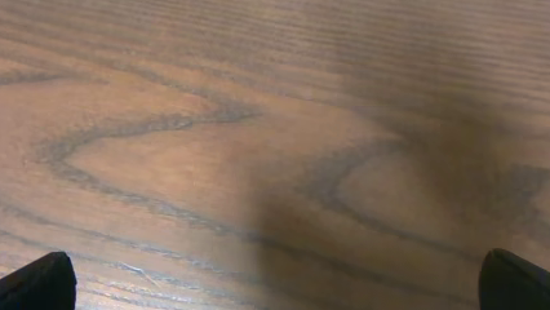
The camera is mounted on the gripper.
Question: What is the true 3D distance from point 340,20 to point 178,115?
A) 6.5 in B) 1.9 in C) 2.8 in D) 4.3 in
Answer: D

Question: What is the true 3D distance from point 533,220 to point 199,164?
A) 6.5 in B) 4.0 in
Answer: A

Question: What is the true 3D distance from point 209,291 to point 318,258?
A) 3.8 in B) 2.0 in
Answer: B

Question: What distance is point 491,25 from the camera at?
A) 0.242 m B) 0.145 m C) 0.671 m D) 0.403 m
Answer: A

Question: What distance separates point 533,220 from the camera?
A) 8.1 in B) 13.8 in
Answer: A

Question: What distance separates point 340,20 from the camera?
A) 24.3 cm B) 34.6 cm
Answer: A

